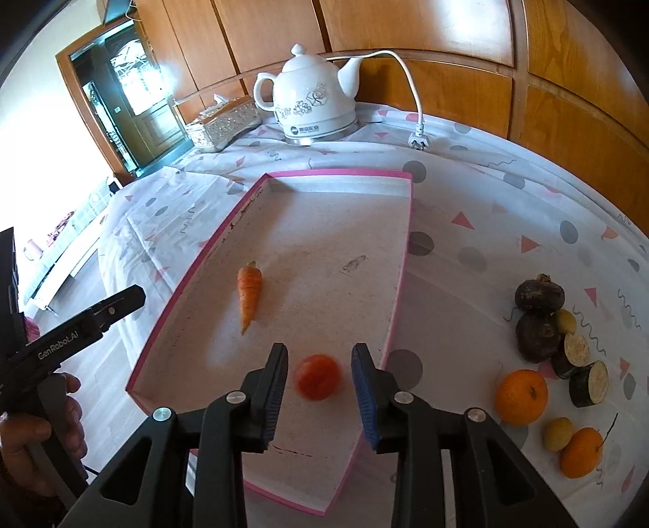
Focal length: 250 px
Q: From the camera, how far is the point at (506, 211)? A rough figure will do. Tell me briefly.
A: About 22 centimetres.
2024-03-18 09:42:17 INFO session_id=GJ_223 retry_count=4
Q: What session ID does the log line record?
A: GJ_223
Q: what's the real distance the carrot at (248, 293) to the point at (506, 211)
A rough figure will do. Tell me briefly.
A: roughly 29 centimetres
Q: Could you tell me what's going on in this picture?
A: A gripper is held over a pink-edged white tray with a carrot and a round red item on it, set on a patterned cloth with a kettle and other produce nearby.
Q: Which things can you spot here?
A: I can see a white kettle, a foil-like silver packet, a pink-edged tray, a carrot, a round red item, orange fruits, dark purple and cut produce, a patterned cloth and a black gripper.
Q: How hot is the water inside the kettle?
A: The photo can't tell me that.
